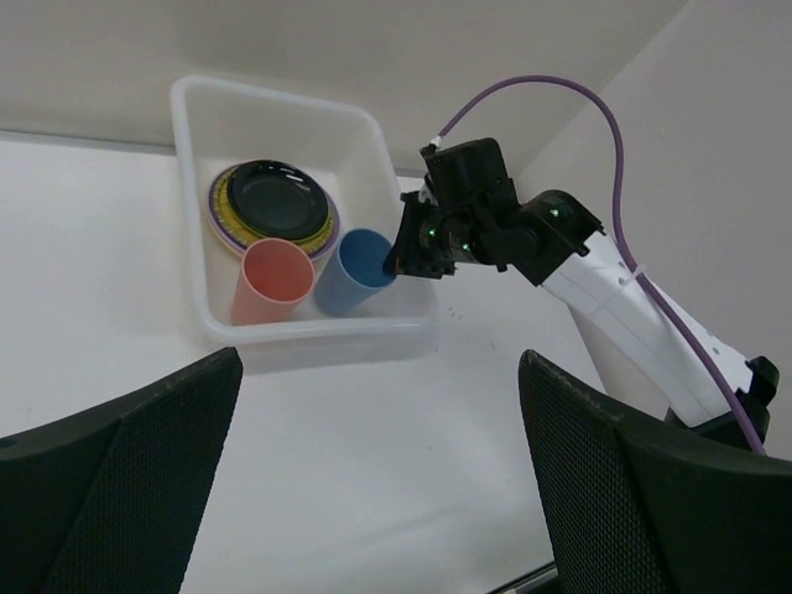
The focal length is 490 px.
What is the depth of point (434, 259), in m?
0.56
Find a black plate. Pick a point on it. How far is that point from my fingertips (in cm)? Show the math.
Where the fingertips would meet: at (376, 355), depth ≈ 14.9 cm
Black plate: at (276, 198), depth ≈ 72.3 cm
Ahead = object depth − fingertip depth = 72.3 − 14.9 = 57.4 cm
Right of the fingertips ≈ -17.2 cm
Down from the fingertips ≈ -17.0 cm
Straight-line distance = √(ahead² + right² + down²) = √(57.4² + (-17.2)² + (-17.0)²) = 62.3 cm
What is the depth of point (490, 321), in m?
0.88
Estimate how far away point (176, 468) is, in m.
0.11
